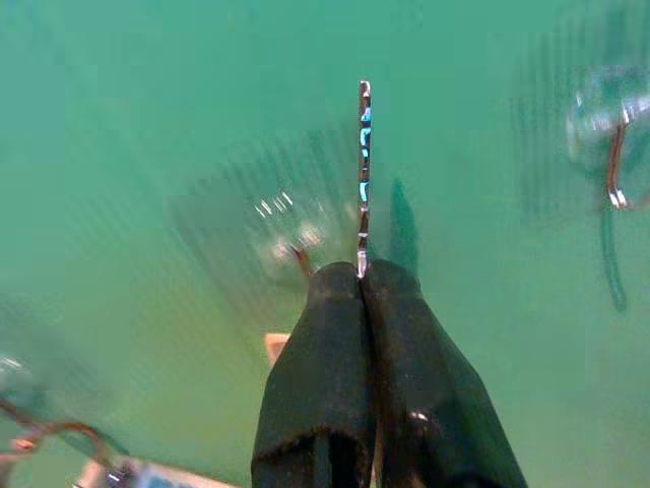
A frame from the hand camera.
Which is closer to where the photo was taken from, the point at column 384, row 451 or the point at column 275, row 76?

Looks like the point at column 384, row 451.

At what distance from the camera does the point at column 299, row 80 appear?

About 9.9 centimetres.

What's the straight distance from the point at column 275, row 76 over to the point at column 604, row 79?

~8.6 centimetres

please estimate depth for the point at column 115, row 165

The depth is 10.1 centimetres.

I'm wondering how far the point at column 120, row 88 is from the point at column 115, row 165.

About 1.9 centimetres apart.

